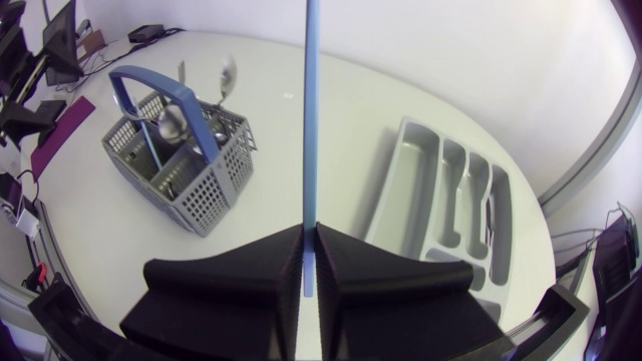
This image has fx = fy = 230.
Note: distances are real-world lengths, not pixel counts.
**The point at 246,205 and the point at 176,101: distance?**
207 mm

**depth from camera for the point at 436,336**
30 mm

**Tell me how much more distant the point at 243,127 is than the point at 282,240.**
210 mm

